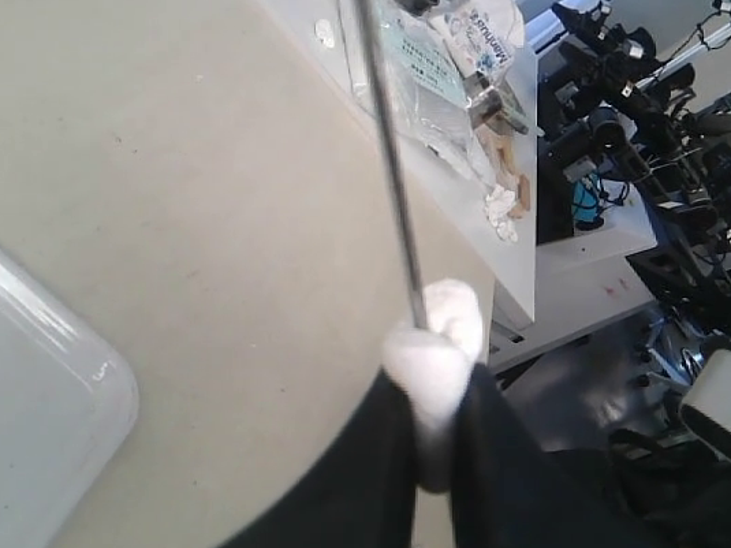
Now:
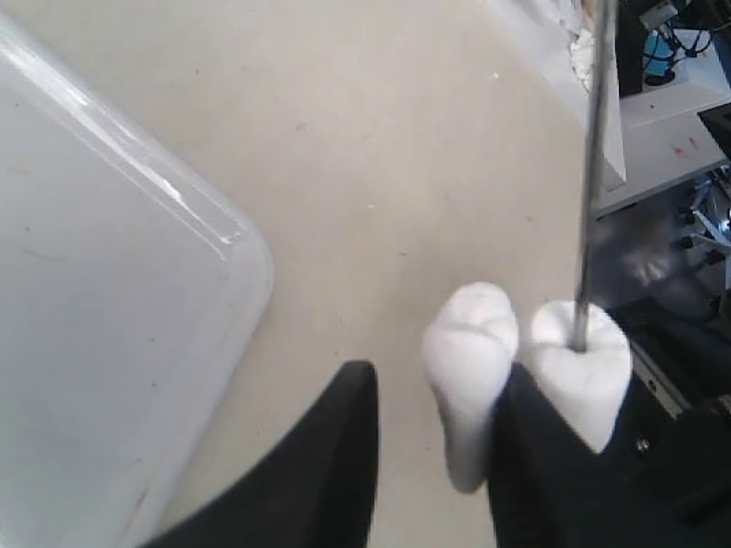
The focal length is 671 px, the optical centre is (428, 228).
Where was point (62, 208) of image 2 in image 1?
out of view
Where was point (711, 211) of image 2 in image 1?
[666, 349]
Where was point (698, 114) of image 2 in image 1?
[626, 257]
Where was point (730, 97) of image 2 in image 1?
[654, 243]
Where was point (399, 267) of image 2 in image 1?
[276, 401]
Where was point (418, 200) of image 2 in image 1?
[306, 339]
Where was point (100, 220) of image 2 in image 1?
out of view
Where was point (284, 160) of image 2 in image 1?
[171, 304]
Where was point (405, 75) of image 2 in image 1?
[308, 227]
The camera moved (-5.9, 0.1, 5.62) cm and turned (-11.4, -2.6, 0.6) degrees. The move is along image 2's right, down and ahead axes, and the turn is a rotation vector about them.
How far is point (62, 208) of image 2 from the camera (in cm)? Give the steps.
Same point in image 1: out of view, so can't triangulate
Depth ≈ 24.3 cm
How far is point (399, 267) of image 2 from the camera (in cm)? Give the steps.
Same point in image 1: (276, 401)
Lens distortion: small
Without the rotation = (276, 401) rotated by (11.4, 2.6, -0.6) degrees = (313, 264)
Parallax in x = 313 − 399 = -86 px
Pixels from centre = 313 − 428 = -115 px
Depth = (focal length × move right − pixels from centre × move ahead) ÷ parallax = (671 × (-5.9) − (-115) × 5.62) ÷ (-86) = (-3958.9 − (-646.3)) ÷ (-86) = -3312.6 ÷ (-86) = 38.5 cm
